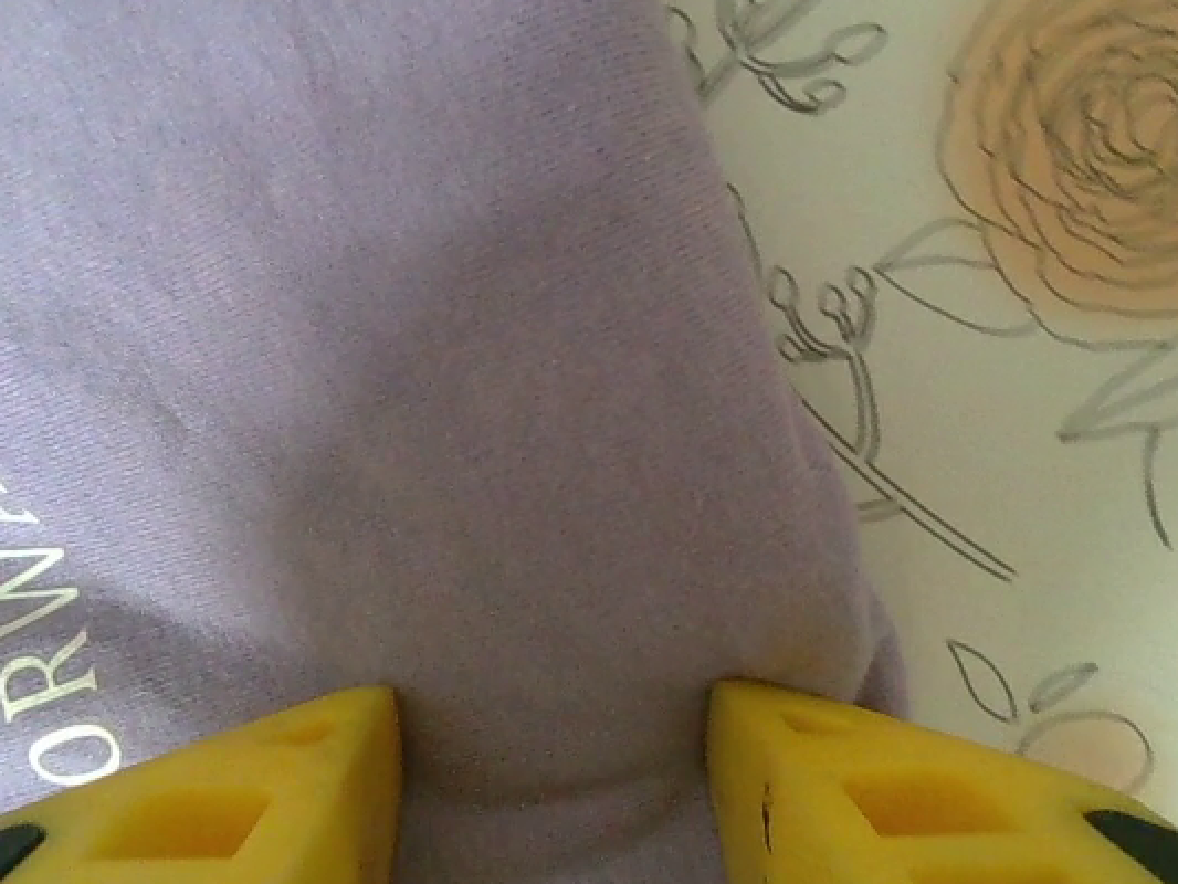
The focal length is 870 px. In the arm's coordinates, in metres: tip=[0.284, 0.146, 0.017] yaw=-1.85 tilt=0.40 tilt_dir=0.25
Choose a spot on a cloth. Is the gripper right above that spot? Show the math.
Cloth: pixel (544, 595)
Going straight down, the gripper lands at: (561, 723)
Offset right in the image: about -0.001 m
Offset up in the image: about 0.014 m
Image right, in the arm's axes = (cos(yaw), sin(yaw)) = (cos(-1.85), sin(-1.85)) = (-0.276, -0.961)
Image up, in the arm's axes = (-sin(yaw), cos(yaw)) = (0.961, -0.276)
Move = offset right * image right + offset up * image up = -0.001 * (-0.276, -0.961) + 0.014 * (0.961, -0.276) = (0.014, -0.003) m
Goal = tip + move = (0.284, 0.146) + (0.014, -0.003) = (0.298, 0.143) m
Length of the move = sqrt(0.014^2 + (-0.003)^2) = 0.014 m
Lined up (within 0.02 m)? 0.014 < 0.02, so yes
